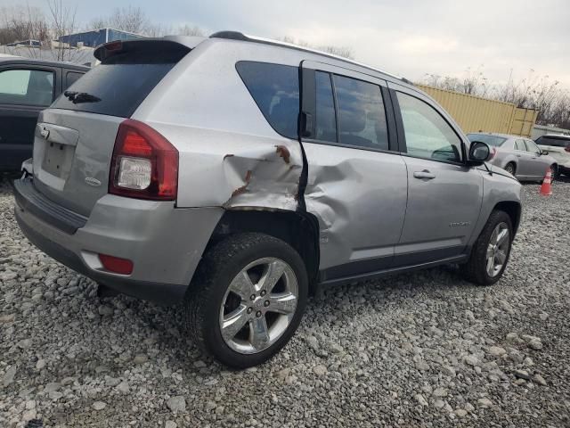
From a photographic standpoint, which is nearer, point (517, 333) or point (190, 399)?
point (190, 399)

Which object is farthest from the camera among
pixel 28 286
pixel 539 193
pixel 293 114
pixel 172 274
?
pixel 539 193

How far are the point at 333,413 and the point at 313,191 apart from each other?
1.19 meters

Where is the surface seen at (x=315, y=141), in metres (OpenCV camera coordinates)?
(0.18, -0.43, 2.68)

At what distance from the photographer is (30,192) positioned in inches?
105

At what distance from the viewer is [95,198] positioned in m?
2.18

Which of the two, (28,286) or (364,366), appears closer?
(364,366)

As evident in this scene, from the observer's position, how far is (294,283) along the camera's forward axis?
266 centimetres

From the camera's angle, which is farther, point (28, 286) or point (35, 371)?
point (28, 286)

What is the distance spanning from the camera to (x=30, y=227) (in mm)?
2514

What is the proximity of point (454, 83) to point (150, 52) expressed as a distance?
39.7 metres

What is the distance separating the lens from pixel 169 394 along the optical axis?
2311mm

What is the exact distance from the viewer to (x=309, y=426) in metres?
2.19

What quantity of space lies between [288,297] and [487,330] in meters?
1.77

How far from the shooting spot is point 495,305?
156 inches

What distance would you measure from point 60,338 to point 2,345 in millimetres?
294

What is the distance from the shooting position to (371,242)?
9.98 ft

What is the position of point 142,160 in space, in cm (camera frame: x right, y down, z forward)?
(-65, -25, 207)

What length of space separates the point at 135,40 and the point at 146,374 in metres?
1.87

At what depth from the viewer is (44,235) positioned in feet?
7.82

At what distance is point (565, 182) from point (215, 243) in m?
16.7

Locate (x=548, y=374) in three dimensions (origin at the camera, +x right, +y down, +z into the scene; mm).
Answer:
(1696, 1030, 2918)

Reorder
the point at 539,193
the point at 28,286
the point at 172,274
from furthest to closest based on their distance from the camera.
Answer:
the point at 539,193
the point at 28,286
the point at 172,274
